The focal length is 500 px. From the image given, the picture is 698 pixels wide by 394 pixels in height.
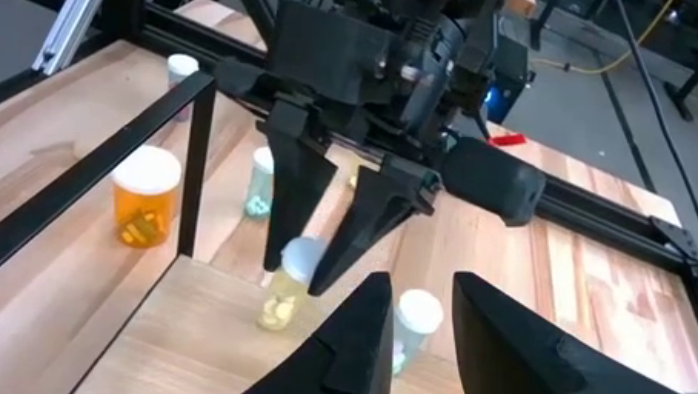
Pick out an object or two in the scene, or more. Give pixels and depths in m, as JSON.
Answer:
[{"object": "pale yellow medicine bottle", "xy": [280, 303], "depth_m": 0.293}]

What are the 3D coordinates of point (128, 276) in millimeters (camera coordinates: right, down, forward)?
(-156, 56, 365)

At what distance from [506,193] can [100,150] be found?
0.16m

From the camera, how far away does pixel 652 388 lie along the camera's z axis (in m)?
0.06

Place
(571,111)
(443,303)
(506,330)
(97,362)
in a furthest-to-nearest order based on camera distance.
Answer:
(571,111) > (443,303) > (97,362) > (506,330)

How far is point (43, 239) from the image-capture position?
14.49 inches

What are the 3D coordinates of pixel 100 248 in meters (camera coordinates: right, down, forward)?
(-0.180, 0.038, 0.377)

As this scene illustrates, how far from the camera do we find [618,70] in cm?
377.2

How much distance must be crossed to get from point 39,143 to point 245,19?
362 millimetres

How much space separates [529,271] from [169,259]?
0.34 metres

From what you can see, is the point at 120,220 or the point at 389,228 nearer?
the point at 389,228

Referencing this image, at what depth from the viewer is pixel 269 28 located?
1.780ft

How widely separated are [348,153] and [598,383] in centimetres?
50.9

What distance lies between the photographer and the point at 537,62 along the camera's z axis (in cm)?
342.5

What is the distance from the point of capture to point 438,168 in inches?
9.99

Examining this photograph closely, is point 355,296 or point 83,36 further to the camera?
point 83,36

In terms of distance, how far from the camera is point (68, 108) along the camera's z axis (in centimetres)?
47.7

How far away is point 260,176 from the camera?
1.367 feet
